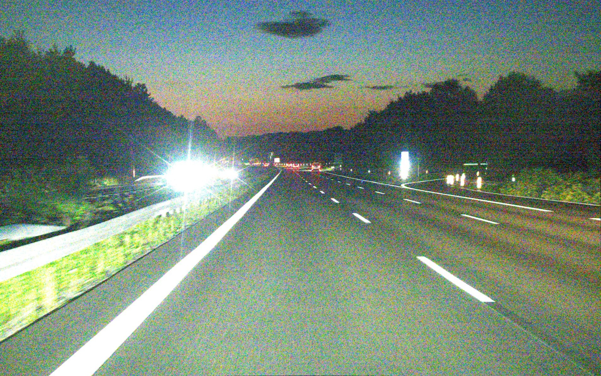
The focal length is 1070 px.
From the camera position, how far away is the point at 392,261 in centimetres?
1821

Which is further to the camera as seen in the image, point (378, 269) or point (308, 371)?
point (378, 269)

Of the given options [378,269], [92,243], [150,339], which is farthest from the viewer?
[378,269]

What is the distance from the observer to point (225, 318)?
11.3 meters

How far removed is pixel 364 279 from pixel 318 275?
104 cm

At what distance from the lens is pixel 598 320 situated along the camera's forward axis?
11294 mm

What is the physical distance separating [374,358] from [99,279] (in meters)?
7.26

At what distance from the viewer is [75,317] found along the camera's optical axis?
1110 cm

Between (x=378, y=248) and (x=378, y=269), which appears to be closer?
(x=378, y=269)

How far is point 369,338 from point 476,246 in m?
12.5

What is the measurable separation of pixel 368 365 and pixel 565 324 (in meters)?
3.23

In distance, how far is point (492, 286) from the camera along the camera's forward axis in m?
14.5

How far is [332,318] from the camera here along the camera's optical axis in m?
11.3

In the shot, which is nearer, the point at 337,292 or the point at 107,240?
the point at 337,292

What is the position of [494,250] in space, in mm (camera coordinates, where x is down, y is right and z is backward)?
(1283, 3833, -21024)

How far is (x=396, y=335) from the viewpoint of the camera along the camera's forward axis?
394 inches

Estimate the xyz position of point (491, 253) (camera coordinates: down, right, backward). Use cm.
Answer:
(128, 357, -1979)

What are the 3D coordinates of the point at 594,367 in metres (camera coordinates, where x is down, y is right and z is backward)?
(1.45, 2.37, -8.57)

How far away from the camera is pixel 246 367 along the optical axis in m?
8.46

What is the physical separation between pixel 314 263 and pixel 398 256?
199 centimetres

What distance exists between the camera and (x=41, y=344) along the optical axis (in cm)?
939

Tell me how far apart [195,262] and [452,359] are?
9.26m

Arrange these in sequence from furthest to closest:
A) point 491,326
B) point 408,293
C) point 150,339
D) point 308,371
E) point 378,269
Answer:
point 378,269, point 408,293, point 491,326, point 150,339, point 308,371
